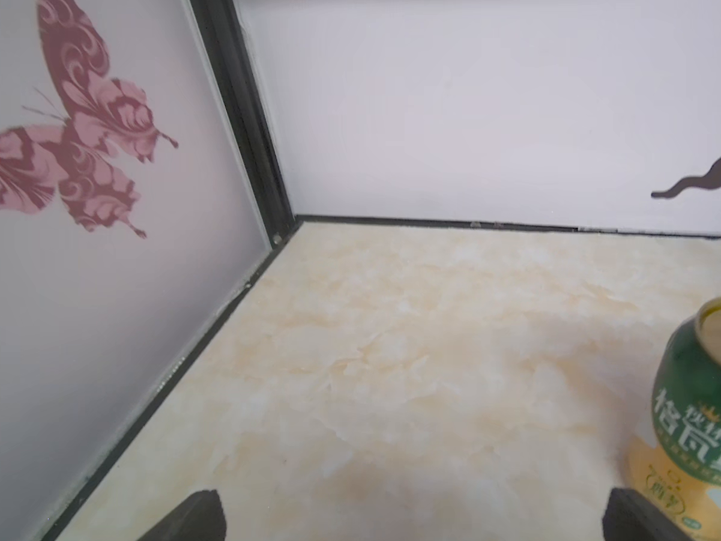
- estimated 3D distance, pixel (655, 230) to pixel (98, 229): 561 millimeters.
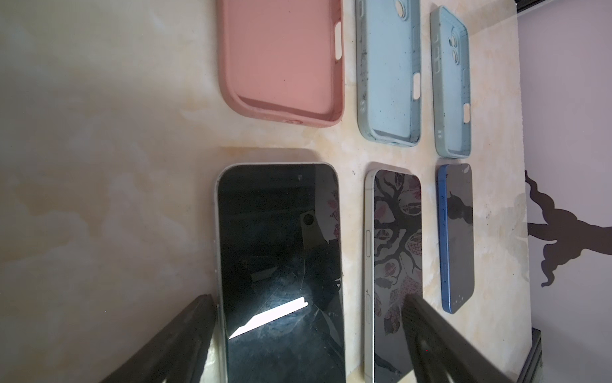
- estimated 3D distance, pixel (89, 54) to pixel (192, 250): 75 millimeters.
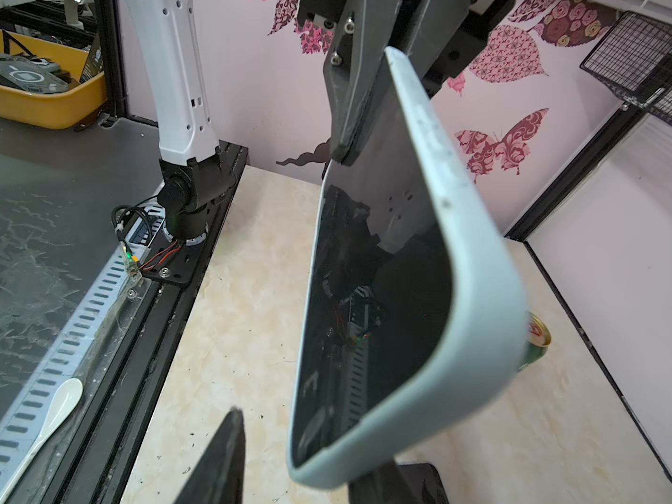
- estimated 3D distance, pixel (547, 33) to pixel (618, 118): 238 millimeters.
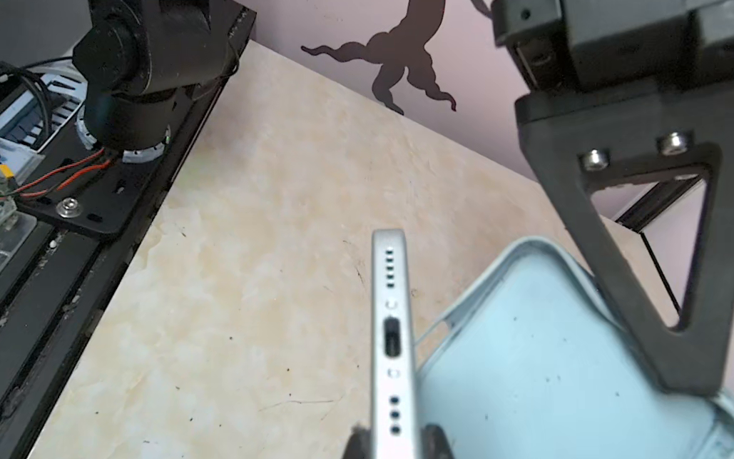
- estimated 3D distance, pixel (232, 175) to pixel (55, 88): 160 millimeters.
